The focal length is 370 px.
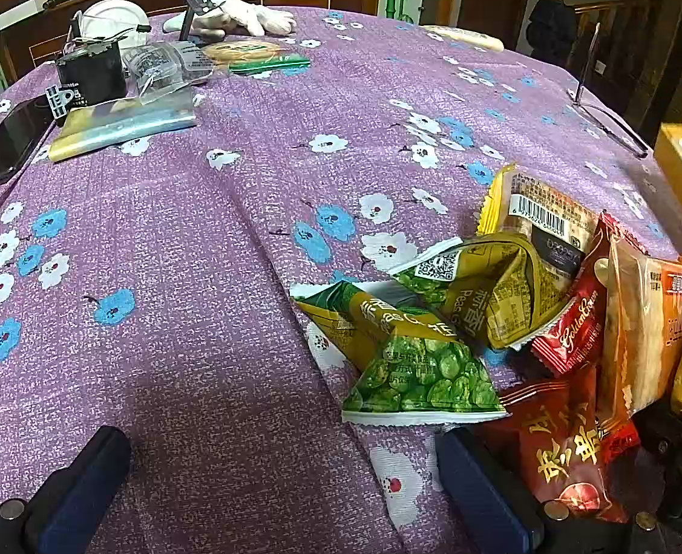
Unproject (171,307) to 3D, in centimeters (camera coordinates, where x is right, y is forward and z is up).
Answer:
(-6.4, 13.0, -1.1)

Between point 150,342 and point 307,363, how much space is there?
57 millimetres

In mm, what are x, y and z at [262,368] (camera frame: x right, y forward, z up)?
(-26, 120, -30)

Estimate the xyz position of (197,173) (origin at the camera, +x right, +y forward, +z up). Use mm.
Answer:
(-75, 183, 57)

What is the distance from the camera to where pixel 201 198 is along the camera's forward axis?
0.171 m

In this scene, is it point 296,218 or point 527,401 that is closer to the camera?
point 527,401

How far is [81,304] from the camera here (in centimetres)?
12.4

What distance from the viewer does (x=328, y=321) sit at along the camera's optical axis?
0.116 m

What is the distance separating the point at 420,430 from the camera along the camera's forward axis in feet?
0.348

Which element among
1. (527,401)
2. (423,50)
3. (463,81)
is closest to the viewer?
(527,401)

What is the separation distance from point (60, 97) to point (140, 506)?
30.3 centimetres

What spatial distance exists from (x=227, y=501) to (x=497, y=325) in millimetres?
94

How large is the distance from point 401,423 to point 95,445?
0.084 m

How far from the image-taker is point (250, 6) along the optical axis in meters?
0.374

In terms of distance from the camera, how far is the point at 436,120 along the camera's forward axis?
0.861ft

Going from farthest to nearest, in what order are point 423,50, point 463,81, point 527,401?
1. point 423,50
2. point 463,81
3. point 527,401

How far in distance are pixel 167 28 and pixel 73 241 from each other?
443 mm

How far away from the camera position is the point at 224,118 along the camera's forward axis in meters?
0.225

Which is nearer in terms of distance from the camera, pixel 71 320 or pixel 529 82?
pixel 71 320

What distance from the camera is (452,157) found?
22.0 cm

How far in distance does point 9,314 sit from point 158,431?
3.79 inches

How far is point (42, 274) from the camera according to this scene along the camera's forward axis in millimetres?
131

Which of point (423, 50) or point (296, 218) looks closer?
point (296, 218)
